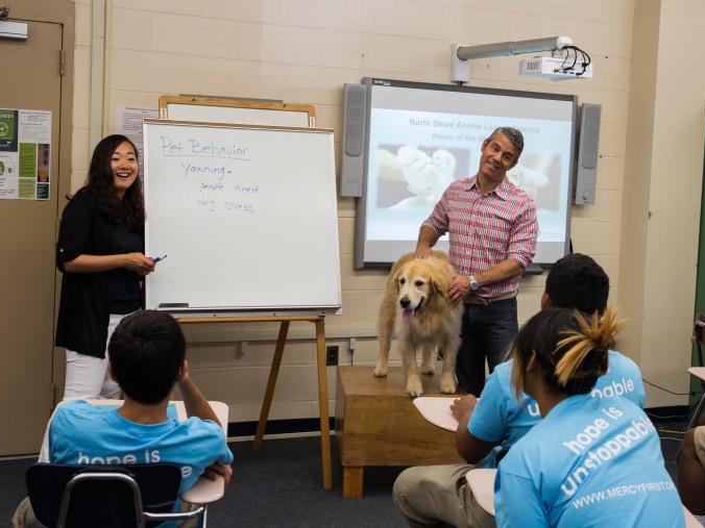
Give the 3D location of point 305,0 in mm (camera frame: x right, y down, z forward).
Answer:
(-263, -1463, 4469)

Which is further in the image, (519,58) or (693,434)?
(519,58)

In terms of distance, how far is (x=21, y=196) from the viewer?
13.2ft

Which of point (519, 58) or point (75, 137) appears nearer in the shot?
point (75, 137)

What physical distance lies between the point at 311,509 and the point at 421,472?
132 cm

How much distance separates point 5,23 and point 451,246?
94.6 inches

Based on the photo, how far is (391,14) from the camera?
4642 millimetres

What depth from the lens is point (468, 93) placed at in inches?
189

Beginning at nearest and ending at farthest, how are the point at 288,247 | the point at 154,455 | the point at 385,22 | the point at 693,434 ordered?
the point at 154,455 < the point at 693,434 < the point at 288,247 < the point at 385,22

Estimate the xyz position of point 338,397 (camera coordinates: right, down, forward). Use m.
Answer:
(-0.07, 0.68, 4.09)

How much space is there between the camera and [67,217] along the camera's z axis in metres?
3.48

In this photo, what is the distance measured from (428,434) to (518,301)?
1.53 metres

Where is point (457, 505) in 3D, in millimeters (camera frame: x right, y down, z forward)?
(299, 690, 2307)

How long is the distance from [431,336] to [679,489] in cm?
118

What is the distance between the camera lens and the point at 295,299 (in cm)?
391

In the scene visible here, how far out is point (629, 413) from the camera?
1.69m

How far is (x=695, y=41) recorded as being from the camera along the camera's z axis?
514 cm

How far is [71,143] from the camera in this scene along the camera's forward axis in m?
4.07

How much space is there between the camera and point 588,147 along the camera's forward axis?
5.09 meters

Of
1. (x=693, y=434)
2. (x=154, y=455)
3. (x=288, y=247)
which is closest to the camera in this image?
(x=154, y=455)

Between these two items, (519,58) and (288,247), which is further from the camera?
(519,58)

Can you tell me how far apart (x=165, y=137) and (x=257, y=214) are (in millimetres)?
559

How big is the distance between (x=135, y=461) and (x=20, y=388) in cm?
253
